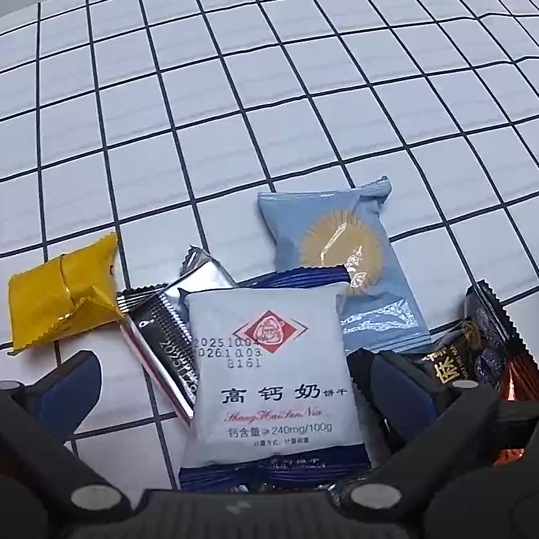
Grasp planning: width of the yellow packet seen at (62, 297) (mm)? 33 mm.
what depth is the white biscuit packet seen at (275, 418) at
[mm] 150 mm.
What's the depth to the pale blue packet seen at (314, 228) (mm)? 199 mm.
